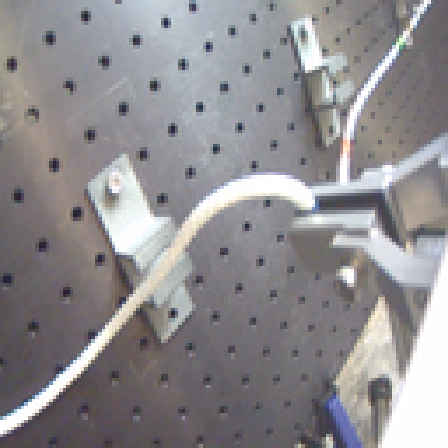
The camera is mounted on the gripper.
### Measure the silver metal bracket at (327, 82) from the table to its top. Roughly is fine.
Roughly 3 cm.

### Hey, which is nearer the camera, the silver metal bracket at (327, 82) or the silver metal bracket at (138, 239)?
The silver metal bracket at (138, 239).

